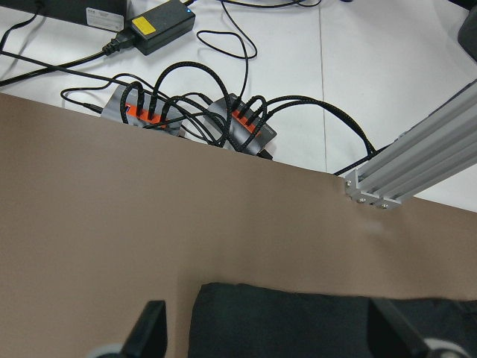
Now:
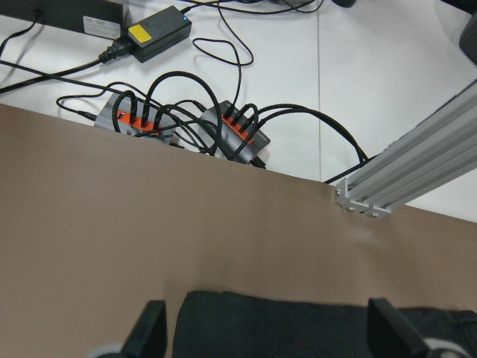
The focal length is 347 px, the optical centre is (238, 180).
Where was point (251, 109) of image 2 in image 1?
[259, 101]
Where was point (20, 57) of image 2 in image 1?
[22, 48]
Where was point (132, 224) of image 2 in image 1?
[144, 216]
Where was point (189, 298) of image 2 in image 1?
[204, 290]
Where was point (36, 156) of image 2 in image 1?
[45, 148]
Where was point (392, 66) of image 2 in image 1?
[393, 60]
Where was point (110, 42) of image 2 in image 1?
[114, 34]
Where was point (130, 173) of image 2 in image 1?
[141, 164]
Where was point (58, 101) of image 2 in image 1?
[62, 94]
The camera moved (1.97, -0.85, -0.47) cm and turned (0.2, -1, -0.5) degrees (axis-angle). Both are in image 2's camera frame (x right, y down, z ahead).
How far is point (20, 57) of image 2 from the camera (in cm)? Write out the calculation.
Match in image 1: (22, 48)
Lens distortion: small
Without the rotation = (22, 48) rotated by (-0.2, 1, 0.5) degrees = (32, 49)
Shift in x = 32 - 20 = 12 px
Pixels from centre = 32 - 238 = -206 px
Depth = (focal length * move right - pixels from centre * move ahead) / shift = (347 * 1.97 - (-206) * (-0.47)) / 12 = (683.59 - 96.82) / 12 = 586.77 / 12 = 48.9 cm
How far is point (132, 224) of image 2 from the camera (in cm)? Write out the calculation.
Match in image 1: (144, 216)
Lens distortion: small
Without the rotation = (144, 216) rotated by (-0.2, 1, 0.5) degrees = (150, 216)
Shift in x = 150 - 132 = 18 px
Pixels from centre = 150 - 238 = -88 px
Depth = (focal length * move right - pixels from centre * move ahead) / shift = (347 * 1.97 - (-88) * (-0.47)) / 18 = (683.59 - 41.36) / 18 = 642.23 / 18 = 35.7 cm
